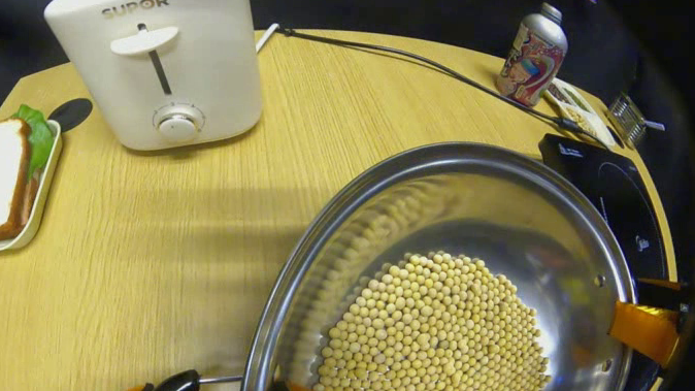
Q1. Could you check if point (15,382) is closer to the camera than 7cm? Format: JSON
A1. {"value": false}

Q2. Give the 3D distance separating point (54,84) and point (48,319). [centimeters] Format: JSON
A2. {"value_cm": 32.0}

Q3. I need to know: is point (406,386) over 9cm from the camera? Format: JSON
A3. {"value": true}

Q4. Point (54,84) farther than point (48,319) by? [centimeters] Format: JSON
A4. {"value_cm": 12.4}

